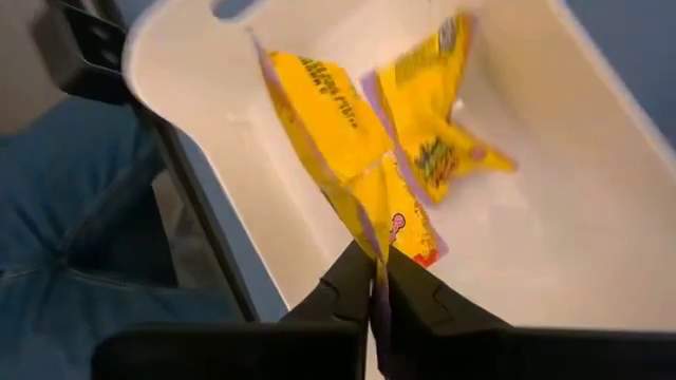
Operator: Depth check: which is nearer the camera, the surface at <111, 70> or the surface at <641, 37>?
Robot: The surface at <641, 37>
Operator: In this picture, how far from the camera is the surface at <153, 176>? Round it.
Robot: Approximately 60cm
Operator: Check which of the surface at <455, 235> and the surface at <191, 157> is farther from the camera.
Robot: The surface at <191, 157>
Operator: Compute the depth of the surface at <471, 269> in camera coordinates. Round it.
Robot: Approximately 17cm
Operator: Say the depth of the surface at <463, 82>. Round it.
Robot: Approximately 17cm
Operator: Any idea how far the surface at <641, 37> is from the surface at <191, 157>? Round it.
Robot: Approximately 25cm
